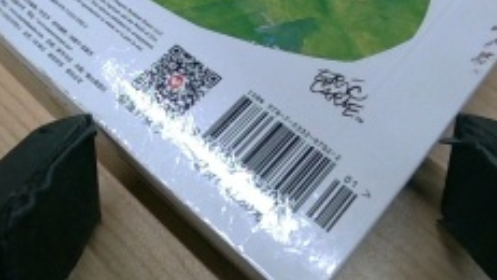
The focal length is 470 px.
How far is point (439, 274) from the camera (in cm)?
10.0
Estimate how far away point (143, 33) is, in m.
0.101
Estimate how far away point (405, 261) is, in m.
0.101
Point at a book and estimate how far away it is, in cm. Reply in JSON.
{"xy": [267, 5], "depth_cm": 10.3}
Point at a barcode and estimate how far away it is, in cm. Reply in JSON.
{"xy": [287, 164], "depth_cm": 8.5}
